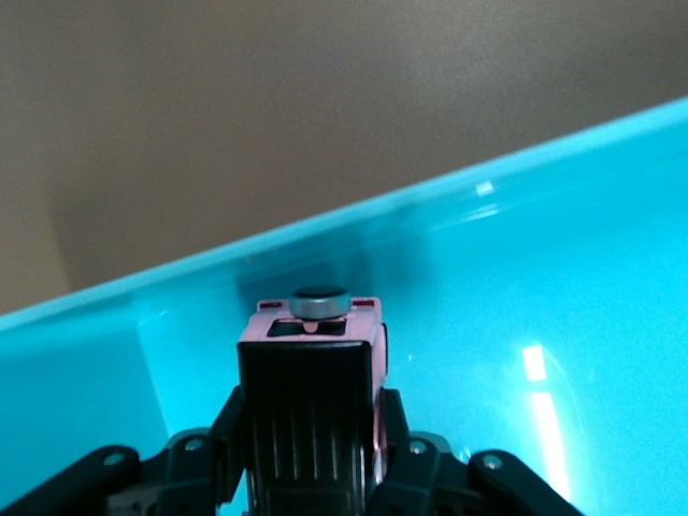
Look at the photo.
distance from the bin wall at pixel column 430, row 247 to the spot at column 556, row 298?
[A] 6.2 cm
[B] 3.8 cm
[A]
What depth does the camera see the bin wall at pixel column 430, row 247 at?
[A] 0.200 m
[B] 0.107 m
[A]
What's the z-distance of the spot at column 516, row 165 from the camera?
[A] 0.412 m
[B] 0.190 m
[B]
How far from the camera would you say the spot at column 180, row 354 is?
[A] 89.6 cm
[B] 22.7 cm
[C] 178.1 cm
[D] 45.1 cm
[B]
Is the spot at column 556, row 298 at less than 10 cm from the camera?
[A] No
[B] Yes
[A]
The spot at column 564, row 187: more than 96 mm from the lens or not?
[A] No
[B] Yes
[B]
